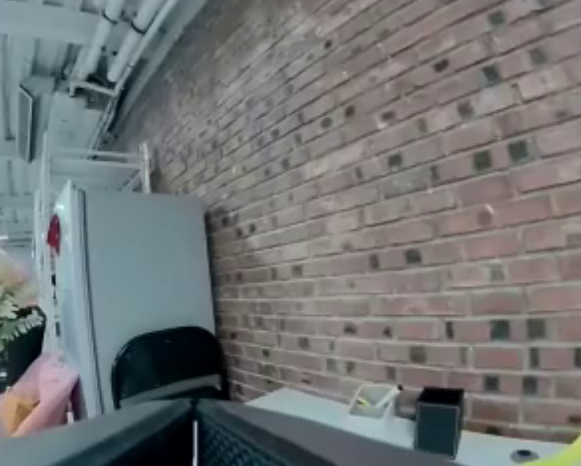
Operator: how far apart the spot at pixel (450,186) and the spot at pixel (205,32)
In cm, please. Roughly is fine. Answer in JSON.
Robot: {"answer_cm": 132}
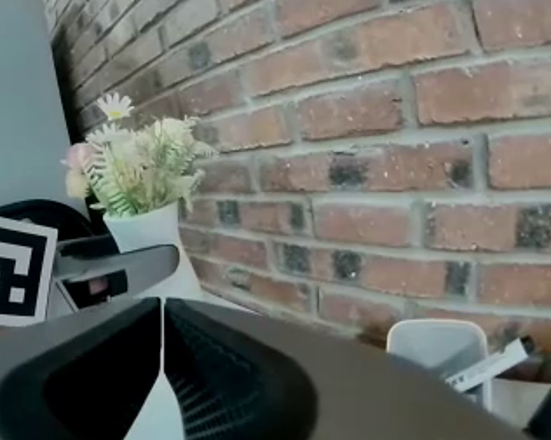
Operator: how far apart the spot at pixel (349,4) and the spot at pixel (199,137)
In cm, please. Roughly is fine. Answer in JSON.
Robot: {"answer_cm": 26}
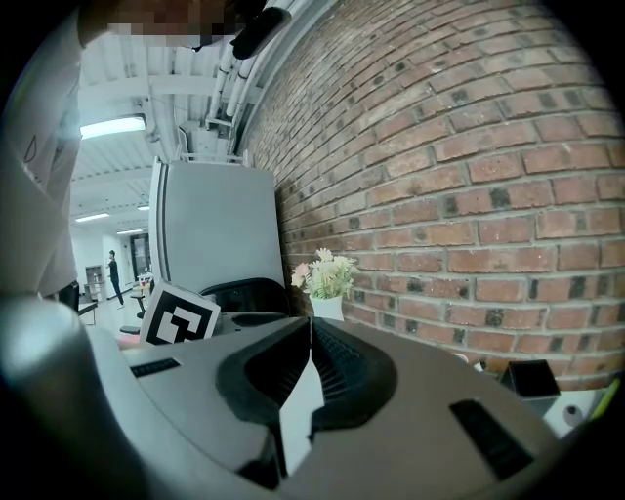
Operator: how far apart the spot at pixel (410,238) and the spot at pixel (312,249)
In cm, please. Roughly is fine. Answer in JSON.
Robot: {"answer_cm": 39}
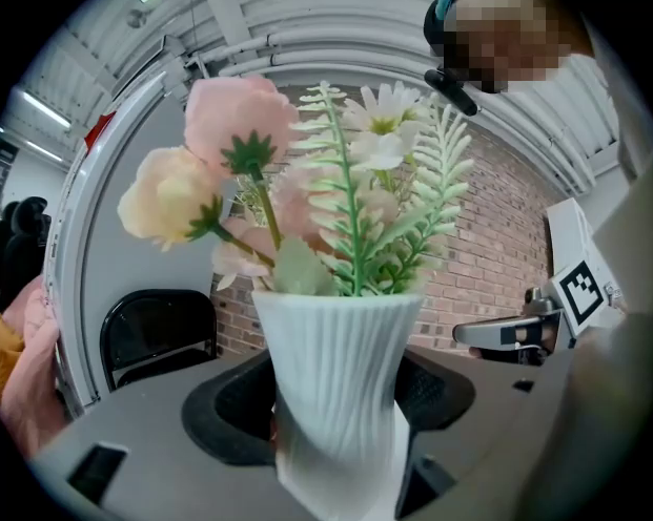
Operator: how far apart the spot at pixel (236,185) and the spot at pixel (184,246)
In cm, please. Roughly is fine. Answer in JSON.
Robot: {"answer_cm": 36}
